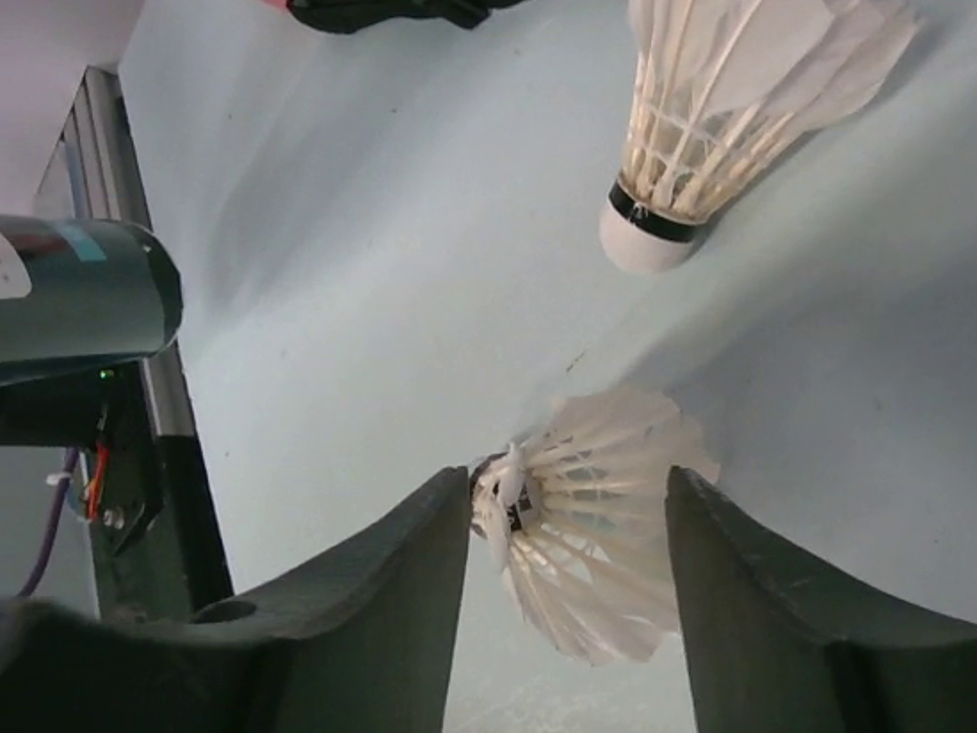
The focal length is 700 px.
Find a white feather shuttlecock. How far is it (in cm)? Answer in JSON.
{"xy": [570, 516], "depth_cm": 18.5}
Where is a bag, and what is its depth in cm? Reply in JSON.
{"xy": [328, 0], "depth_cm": 30.2}
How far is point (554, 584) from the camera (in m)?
0.18
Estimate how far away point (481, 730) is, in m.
0.23
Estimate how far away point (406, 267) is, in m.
0.28
